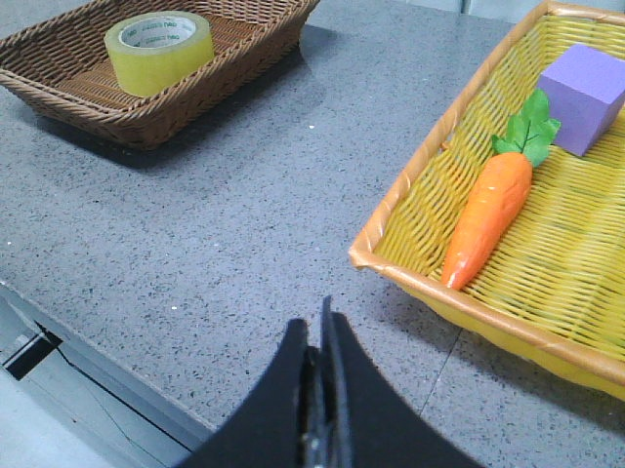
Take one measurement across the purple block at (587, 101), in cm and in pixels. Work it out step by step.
True size ≈ 7.0 cm
Opposite edges: (539, 77), (615, 115)
Size in pixels = √((615 - 539)² + (115 - 77)²) = 85 px
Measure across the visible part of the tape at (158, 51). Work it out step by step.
True size ≈ 10.7 cm
Opposite edges: (113, 66), (211, 34)
Size in pixels = √((211 - 113)² + (66 - 34)²) = 103 px
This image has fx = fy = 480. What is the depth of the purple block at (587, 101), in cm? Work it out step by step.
Distance from the camera = focal length · true size / size in pixels = 480 · 7.0 / 85 = 39.5 cm
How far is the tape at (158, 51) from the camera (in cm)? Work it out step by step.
Distance from the camera = focal length · true size / size in pixels = 480 · 10.7 / 103 = 49.9 cm
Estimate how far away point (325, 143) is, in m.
0.470
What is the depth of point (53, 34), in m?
0.546
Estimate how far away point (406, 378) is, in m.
0.294
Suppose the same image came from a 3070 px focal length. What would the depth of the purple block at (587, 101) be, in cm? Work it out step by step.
Distance from the camera = focal length · true size / size in pixels = 3070 · 7.0 / 85 = 252.8 cm
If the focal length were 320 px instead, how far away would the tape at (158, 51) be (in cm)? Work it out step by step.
Distance from the camera = focal length · true size / size in pixels = 320 · 10.7 / 103 = 33.2 cm
